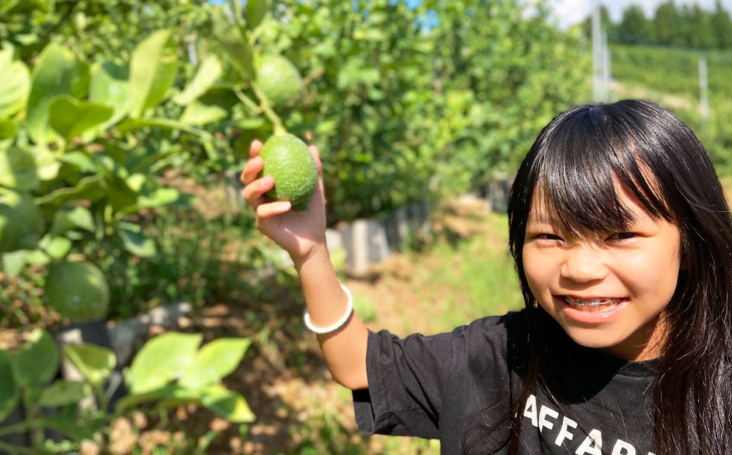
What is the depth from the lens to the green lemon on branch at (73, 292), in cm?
113.8
